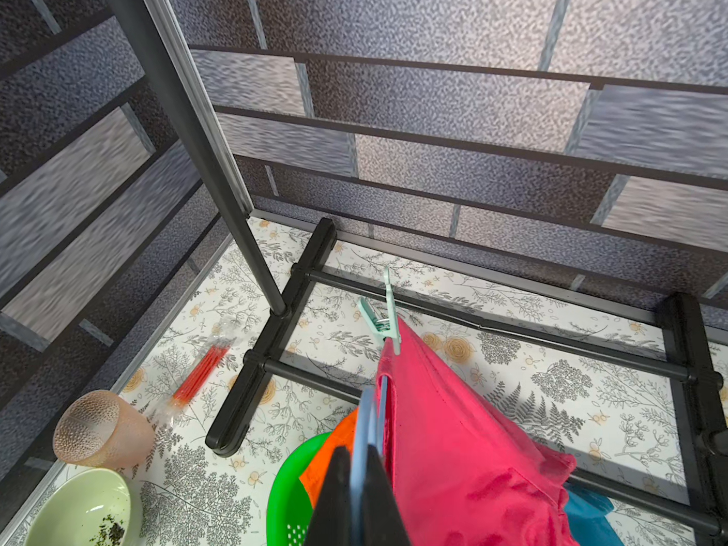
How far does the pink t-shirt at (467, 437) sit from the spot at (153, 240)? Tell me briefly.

roughly 21.9 inches

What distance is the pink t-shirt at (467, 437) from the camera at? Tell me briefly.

About 13.6 inches from the camera.

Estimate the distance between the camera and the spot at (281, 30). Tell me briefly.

Close to 17.4 inches.

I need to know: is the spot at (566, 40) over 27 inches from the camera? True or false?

False

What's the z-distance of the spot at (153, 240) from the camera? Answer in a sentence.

It's about 22.9 inches away.

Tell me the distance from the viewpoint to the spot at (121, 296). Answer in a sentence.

The depth is 21.8 inches.

